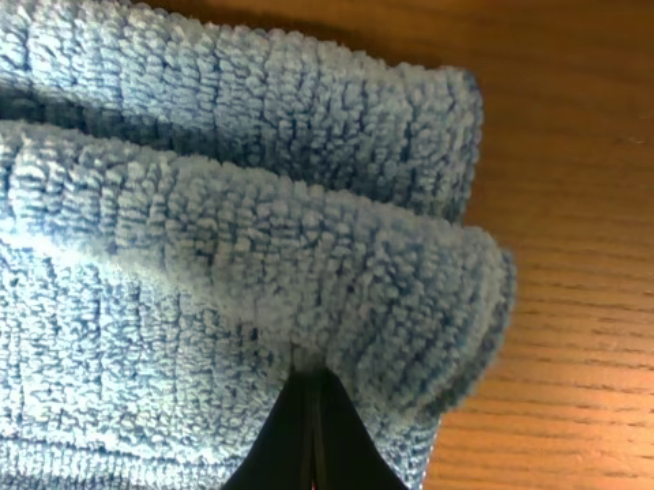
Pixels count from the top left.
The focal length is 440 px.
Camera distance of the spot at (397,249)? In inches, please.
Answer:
3.1 inches.
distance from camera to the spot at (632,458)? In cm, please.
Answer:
11.9 centimeters.
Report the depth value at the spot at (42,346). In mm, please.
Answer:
90 millimeters.
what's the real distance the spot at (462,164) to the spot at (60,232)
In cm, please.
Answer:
7.3 centimeters.
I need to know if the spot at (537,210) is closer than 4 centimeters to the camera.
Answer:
Nope.
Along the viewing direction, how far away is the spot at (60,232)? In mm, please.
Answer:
75 millimeters.
